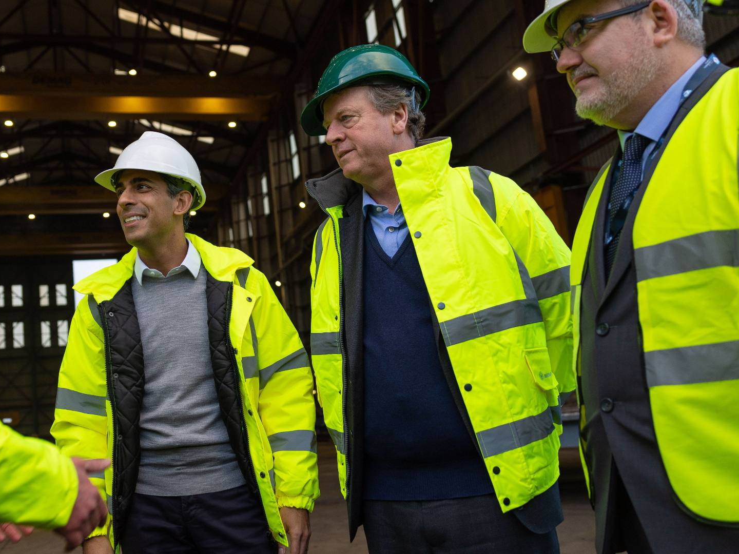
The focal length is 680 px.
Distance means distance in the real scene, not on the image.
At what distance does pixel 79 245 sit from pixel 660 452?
2594cm

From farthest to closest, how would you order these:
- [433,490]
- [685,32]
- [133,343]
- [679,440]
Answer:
[133,343] > [433,490] > [685,32] > [679,440]

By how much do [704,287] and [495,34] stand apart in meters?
9.28

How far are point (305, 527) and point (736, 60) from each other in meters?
6.31

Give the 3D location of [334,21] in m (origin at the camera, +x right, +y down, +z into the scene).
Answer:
(-0.73, -5.29, 14.03)

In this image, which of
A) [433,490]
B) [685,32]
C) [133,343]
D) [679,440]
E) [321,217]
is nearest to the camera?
[679,440]

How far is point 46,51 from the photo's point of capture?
54.0ft

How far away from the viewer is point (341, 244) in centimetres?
240

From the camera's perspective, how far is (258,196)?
20.5 meters

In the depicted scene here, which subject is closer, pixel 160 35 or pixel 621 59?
pixel 621 59

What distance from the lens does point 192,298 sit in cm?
267

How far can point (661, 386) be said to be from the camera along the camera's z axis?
1.46 m

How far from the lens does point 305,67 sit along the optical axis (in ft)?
50.3

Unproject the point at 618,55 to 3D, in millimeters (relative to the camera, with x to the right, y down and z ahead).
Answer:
(622, -556, 1749)

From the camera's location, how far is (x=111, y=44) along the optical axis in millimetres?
17474

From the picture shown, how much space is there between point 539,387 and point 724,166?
0.88 meters

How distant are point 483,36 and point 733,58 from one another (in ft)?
13.6

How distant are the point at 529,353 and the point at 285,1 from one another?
14.2 meters

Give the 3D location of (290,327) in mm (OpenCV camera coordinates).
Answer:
(-329, 209, 2808)

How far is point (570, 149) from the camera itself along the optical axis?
8.83 metres

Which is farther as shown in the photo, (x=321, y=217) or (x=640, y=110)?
(x=321, y=217)

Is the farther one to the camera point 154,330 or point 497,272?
point 154,330

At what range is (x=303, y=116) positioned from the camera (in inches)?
103
